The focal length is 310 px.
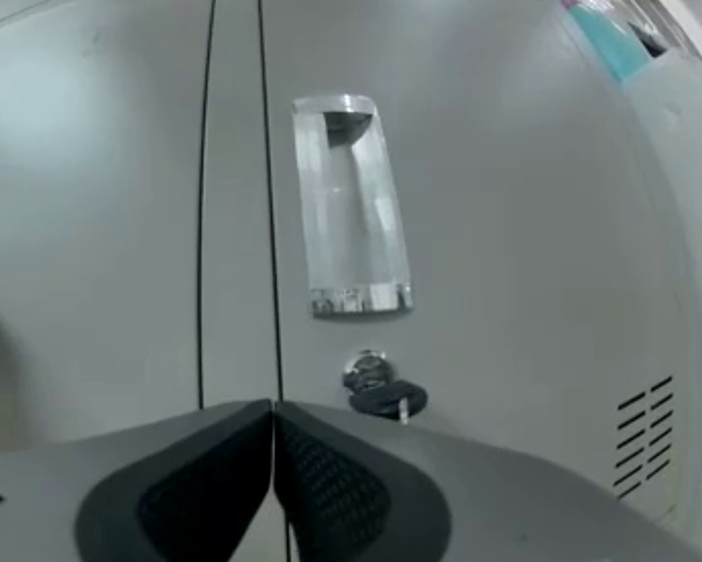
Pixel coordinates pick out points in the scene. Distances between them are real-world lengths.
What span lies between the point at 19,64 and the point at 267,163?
0.224m

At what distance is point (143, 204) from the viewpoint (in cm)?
11.3

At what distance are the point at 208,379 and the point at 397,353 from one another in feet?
0.243

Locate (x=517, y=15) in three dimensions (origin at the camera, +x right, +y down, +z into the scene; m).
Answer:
(0.147, -0.201, 0.188)

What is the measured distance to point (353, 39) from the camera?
0.491 ft

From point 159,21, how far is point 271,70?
0.317 ft

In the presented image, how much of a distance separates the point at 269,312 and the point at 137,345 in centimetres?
5.7

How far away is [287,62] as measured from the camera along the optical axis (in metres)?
0.139

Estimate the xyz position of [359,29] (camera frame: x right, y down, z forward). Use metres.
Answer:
(0.013, -0.149, 0.153)

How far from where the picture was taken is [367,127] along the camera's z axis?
0.138 meters

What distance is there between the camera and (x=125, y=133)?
0.379 ft

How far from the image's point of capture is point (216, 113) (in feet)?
0.415

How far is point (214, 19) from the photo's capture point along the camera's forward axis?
137mm

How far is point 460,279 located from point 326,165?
7.6 centimetres

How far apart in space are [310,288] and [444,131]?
10.5 cm

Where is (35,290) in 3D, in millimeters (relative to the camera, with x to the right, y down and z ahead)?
(-143, 8, 95)

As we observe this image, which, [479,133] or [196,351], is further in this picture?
[479,133]

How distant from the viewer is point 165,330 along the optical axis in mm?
107

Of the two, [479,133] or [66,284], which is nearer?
[66,284]

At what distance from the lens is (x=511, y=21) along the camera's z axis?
0.184m

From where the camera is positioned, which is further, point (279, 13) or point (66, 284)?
point (279, 13)
